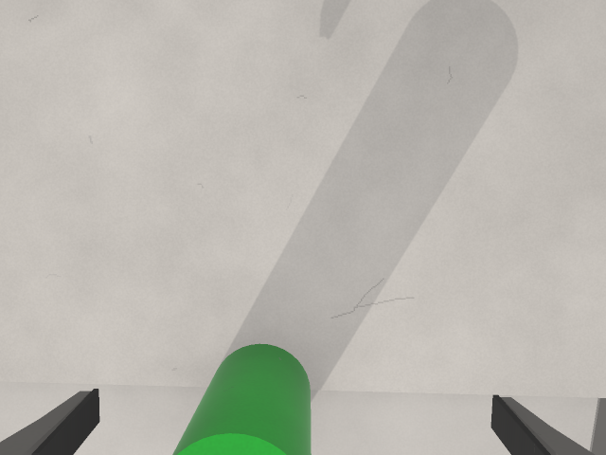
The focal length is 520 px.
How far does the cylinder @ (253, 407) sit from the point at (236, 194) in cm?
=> 8.0 centimetres
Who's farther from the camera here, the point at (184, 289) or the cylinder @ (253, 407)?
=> the point at (184, 289)
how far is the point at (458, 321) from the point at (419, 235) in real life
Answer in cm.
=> 3.5 centimetres
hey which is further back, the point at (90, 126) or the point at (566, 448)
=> the point at (90, 126)
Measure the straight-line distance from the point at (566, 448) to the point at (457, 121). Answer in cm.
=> 11.7 centimetres
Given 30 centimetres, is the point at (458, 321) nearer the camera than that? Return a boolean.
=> true
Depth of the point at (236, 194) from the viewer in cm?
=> 18.8 centimetres
